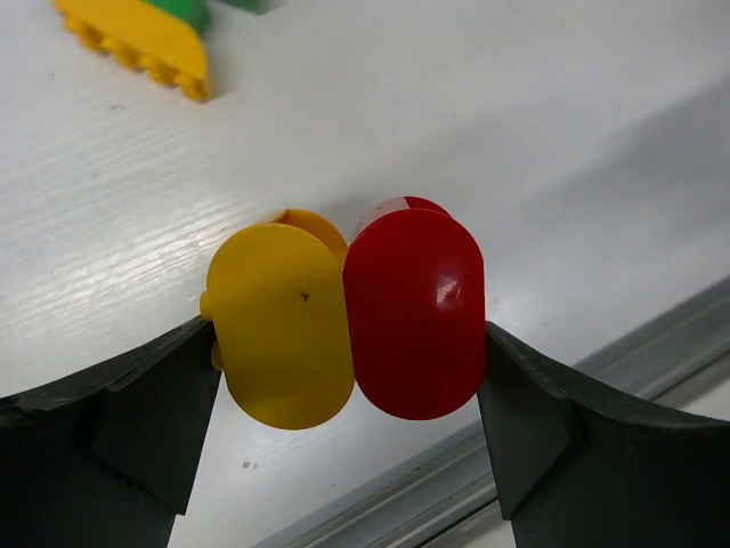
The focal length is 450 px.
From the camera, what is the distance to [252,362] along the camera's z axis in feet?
0.420

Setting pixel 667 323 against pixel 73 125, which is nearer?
pixel 73 125

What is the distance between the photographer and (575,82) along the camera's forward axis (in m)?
0.268

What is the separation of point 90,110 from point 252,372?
0.168m

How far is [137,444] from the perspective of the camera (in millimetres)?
92

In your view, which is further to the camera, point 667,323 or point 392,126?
point 667,323

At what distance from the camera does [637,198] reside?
0.932 feet

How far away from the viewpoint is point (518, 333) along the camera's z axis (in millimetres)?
274

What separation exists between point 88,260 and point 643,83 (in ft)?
1.104

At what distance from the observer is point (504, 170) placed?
0.861ft

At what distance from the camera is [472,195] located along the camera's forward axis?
259 millimetres

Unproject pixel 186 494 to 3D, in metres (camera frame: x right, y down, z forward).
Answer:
(-0.048, 0.058, 0.118)

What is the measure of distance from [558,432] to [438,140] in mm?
201

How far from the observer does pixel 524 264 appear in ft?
0.888

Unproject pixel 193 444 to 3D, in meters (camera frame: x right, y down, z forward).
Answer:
(-0.047, 0.046, 0.122)

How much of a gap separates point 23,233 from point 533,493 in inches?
9.42

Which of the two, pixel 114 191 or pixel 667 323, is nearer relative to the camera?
pixel 114 191
